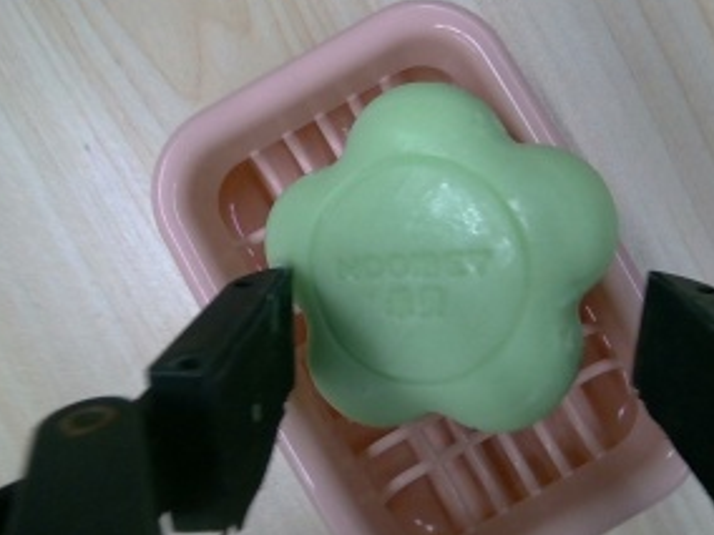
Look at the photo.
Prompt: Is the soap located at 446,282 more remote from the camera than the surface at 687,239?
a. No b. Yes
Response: a

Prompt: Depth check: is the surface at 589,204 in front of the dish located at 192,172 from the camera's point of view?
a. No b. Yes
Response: b

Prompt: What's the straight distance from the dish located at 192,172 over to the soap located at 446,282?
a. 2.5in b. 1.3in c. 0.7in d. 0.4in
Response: a

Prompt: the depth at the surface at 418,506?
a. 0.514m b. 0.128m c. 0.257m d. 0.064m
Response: b

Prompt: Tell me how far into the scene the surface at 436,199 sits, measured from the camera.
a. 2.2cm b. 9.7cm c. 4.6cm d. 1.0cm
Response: b

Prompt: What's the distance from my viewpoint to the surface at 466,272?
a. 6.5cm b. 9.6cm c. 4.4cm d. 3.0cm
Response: b

